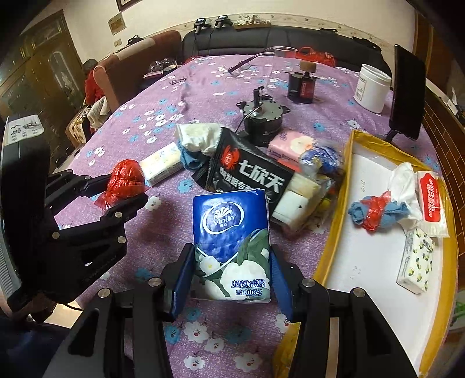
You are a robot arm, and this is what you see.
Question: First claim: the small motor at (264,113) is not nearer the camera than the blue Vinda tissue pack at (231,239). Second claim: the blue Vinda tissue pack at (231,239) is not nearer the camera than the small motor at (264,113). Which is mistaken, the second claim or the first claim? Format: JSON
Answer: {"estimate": "the second claim"}

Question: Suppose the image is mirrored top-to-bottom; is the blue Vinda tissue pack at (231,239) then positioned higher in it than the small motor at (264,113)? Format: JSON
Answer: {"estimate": "yes"}

